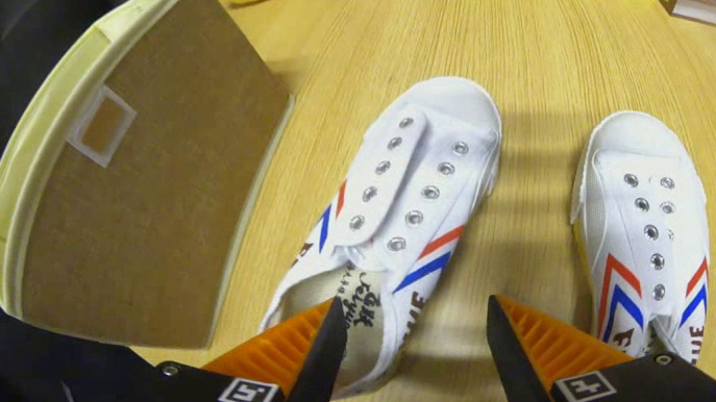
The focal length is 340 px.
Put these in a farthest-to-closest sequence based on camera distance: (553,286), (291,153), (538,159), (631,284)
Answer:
(291,153), (538,159), (553,286), (631,284)

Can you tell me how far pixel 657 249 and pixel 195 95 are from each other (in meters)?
0.294

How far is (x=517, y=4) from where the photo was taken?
0.275 meters

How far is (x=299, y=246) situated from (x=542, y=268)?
16.6 cm

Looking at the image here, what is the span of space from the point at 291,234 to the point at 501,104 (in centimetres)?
19.8

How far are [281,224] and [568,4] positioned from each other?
0.379 meters

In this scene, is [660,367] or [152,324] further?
[152,324]

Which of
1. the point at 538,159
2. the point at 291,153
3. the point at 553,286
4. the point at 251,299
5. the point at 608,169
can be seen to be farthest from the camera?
the point at 291,153

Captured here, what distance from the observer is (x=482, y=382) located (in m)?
0.170

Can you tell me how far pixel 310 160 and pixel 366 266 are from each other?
0.144 m

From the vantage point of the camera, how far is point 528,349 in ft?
0.306

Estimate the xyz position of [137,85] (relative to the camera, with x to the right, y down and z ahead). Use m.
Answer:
(-0.134, -0.071, 0.160)

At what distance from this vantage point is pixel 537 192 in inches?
8.01

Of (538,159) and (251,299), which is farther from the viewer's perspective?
(251,299)

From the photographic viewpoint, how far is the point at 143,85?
16.4 centimetres

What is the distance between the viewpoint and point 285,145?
11.59 inches

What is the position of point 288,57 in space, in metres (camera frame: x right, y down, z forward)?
(-0.085, -0.183, 0.353)

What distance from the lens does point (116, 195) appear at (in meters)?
0.162

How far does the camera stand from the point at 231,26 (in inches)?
8.50

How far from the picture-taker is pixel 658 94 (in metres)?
0.191

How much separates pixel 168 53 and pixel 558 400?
0.260 m

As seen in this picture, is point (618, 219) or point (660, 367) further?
point (618, 219)

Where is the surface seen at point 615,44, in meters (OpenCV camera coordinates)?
(0.237, -0.165, 0.220)
